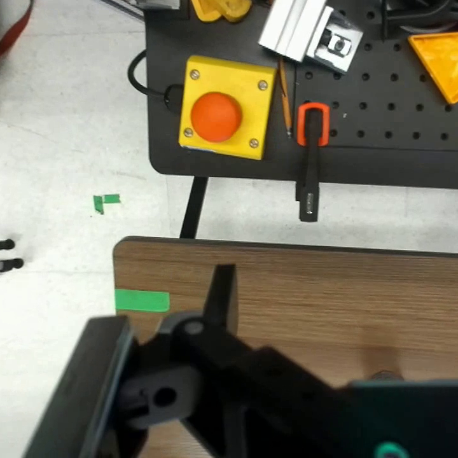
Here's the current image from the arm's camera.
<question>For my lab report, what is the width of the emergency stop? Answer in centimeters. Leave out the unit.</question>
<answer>7.3</answer>
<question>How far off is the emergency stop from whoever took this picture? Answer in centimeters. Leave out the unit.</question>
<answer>35.3</answer>
